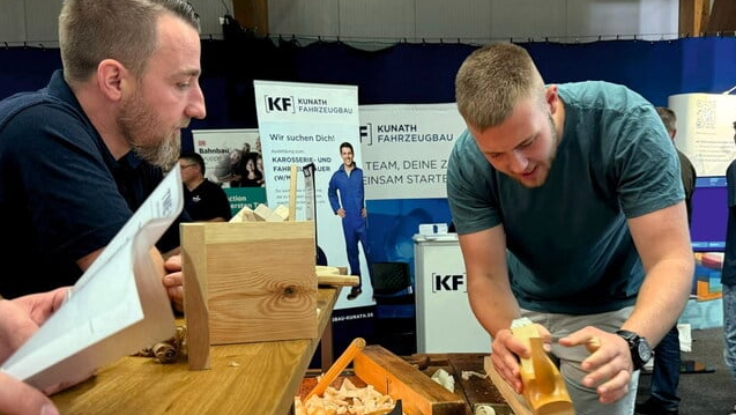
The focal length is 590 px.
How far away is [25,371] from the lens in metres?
0.41

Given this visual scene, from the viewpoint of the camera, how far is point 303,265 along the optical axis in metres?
1.00

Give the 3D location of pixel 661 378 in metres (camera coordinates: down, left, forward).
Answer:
(1.07, -1.84, 3.66)

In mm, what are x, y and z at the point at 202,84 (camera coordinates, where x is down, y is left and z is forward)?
(-1147, 1549, 5587)

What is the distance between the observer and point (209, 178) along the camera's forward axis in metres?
5.38

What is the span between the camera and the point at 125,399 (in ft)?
2.11

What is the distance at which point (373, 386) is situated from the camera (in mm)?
2206

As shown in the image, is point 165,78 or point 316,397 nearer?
point 165,78

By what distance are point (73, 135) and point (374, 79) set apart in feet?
16.9

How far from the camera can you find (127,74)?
49.3 inches

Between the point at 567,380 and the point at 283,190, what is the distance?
9.59 ft

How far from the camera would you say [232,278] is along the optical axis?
3.21 feet

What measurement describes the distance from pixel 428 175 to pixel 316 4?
2.34m

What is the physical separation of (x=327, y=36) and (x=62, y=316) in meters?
6.42

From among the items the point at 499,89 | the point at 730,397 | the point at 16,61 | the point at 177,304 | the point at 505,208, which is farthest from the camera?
the point at 16,61

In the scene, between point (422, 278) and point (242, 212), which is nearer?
point (242, 212)

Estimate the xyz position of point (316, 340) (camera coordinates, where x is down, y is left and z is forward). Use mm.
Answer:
(226, 88, 1001)

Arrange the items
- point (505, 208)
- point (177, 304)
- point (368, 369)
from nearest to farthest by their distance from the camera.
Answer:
point (177, 304)
point (505, 208)
point (368, 369)

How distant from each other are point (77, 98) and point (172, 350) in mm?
702

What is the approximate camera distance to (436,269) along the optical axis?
4.54 metres

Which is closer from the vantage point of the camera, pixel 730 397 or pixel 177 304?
pixel 177 304

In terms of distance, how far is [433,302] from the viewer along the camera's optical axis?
4536mm

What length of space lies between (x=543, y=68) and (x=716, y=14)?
1941 millimetres
